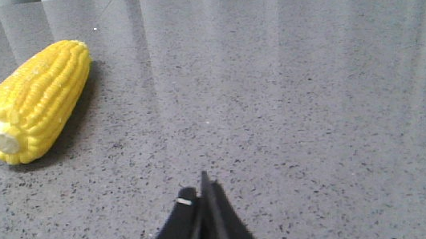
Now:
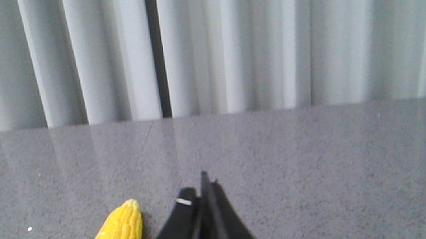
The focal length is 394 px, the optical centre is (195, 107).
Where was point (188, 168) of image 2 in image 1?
[151, 25]
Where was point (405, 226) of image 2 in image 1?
[401, 49]
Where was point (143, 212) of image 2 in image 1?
[95, 61]
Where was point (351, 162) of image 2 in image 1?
[339, 7]
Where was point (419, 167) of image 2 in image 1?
[416, 5]
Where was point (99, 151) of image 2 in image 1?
[50, 20]
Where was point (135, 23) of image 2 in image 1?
out of view
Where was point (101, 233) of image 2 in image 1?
[33, 58]
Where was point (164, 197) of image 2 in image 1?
[121, 48]
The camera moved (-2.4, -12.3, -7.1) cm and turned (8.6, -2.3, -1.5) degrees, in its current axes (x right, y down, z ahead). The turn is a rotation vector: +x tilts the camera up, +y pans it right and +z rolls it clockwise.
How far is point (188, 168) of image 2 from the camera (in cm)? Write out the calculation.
In image 1: (151, 25)
Lens distortion: small
With the camera's turn undone = (151, 25) rotated by (-8.6, 2.3, 1.5) degrees = (169, 85)
Disparity in y = 85 - 168 = -83 px
Pixels from centre = 85 - 107 = -22 px
Depth = (focal length * move down - pixels from centre * move ahead) / disparity = (394 * (-12.3) - (-22) * (-7.1)) / (-83) = (-4846.2 - 156.2) / (-83) = -5002.4 / (-83) = 60.3 cm
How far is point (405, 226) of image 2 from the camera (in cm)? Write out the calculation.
In image 1: (401, 49)
Lens distortion: small
With the camera's turn undone = (401, 49) rotated by (-8.6, 2.3, 1.5) degrees = (420, 114)
Disparity in y = 114 - 226 = -112 px
Pixels from centre = 114 - 107 = 7 px
Depth = (focal length * move down - pixels from centre * move ahead) / disparity = (394 * (-12.3) - 7 * (-7.1)) / (-112) = (-4846.2 - (-49.7)) / (-112) = -4796.5 / (-112) = 42.8 cm
